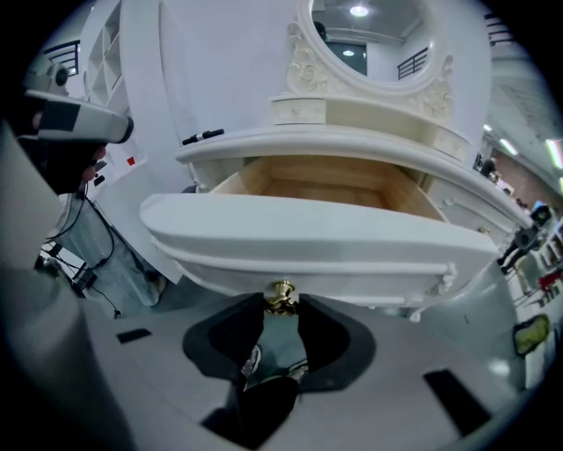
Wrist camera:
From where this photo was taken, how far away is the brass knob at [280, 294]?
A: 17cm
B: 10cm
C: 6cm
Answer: B
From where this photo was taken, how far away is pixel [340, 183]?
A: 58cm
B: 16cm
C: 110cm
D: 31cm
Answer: D
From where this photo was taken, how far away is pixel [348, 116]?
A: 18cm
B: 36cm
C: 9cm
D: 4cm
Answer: B
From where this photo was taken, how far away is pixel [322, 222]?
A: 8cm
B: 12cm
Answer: A
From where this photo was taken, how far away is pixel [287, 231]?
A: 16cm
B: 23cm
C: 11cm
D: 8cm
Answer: D
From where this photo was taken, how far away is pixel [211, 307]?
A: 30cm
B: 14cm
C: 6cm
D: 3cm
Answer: C
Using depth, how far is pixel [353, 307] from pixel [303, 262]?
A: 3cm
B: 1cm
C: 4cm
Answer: C
